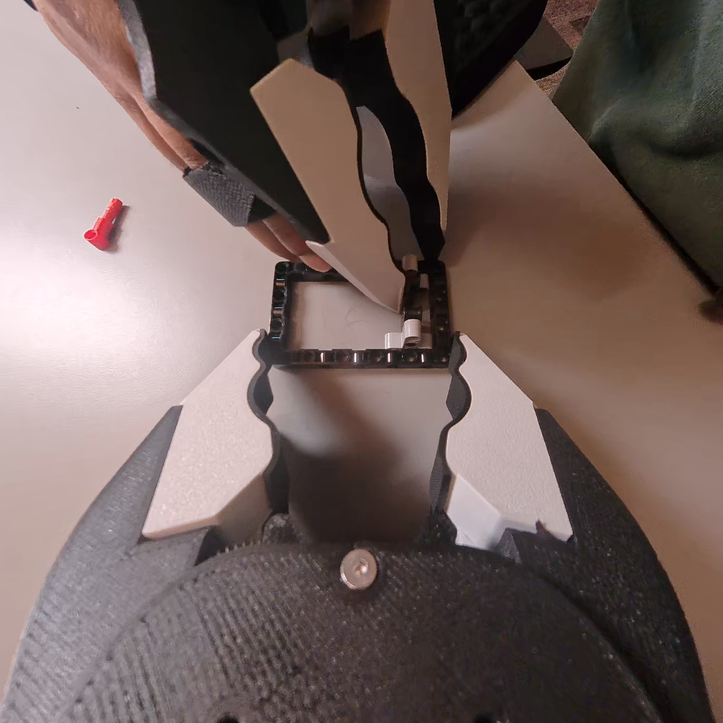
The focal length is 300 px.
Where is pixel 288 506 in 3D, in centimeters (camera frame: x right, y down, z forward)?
(-3.2, 6.4, 13.3)

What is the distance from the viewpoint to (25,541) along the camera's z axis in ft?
0.428

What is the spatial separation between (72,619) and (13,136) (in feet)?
0.974

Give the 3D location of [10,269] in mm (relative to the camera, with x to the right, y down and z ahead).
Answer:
(-195, -51, 168)

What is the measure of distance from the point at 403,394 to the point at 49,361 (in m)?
0.178

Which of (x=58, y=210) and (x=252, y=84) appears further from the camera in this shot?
(x=58, y=210)

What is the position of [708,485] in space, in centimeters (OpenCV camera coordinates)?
(15.2, 5.4, 13.2)

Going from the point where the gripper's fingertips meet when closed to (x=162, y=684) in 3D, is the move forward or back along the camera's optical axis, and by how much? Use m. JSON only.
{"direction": "back", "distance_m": 0.114}

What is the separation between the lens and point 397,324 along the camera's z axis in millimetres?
157

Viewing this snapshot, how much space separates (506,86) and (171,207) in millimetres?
228

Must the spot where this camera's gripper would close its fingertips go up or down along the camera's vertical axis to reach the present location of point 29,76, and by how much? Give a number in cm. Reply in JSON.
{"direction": "up", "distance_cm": 18.3}

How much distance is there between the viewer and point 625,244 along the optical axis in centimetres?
16.7

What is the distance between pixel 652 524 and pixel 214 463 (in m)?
0.174

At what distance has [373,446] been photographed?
14.0cm

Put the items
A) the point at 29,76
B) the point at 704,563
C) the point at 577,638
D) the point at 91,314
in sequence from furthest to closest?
1. the point at 29,76
2. the point at 91,314
3. the point at 704,563
4. the point at 577,638

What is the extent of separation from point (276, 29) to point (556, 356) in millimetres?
160

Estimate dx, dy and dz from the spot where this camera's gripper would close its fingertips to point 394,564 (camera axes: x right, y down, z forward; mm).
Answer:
(6, 48, -102)

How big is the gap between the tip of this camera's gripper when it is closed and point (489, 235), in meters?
0.093

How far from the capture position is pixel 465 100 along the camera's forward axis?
0.192 m

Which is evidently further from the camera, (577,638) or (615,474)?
(615,474)

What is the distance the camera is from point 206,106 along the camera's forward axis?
0.064m

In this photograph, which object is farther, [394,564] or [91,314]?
[91,314]

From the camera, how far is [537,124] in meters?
0.191

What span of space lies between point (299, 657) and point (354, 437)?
0.100m

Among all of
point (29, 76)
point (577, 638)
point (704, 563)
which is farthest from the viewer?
point (29, 76)

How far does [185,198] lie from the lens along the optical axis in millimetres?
181

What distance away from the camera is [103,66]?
84 mm
